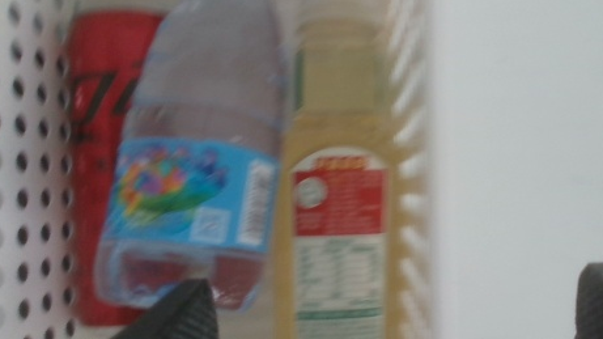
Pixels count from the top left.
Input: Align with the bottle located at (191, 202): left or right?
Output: left
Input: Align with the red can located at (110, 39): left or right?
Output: left
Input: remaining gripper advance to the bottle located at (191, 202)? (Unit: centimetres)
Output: 10.3
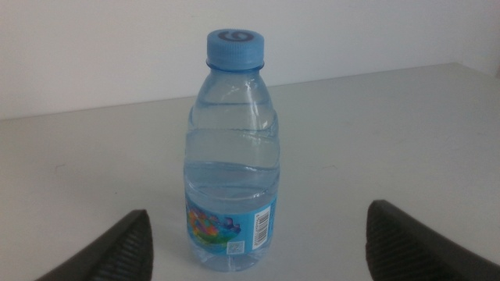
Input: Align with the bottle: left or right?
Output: left
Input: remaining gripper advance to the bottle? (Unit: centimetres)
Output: 11.1
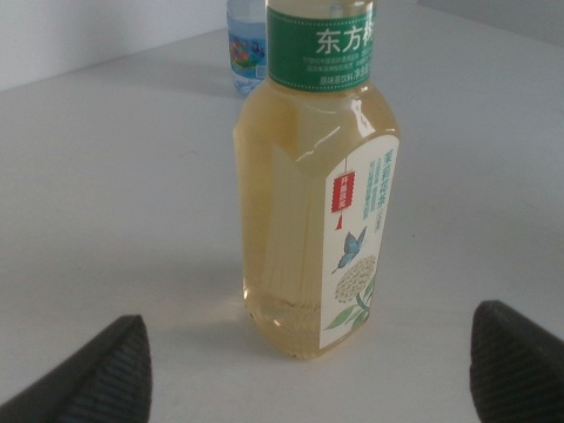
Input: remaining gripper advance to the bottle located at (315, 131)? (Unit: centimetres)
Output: 9.7
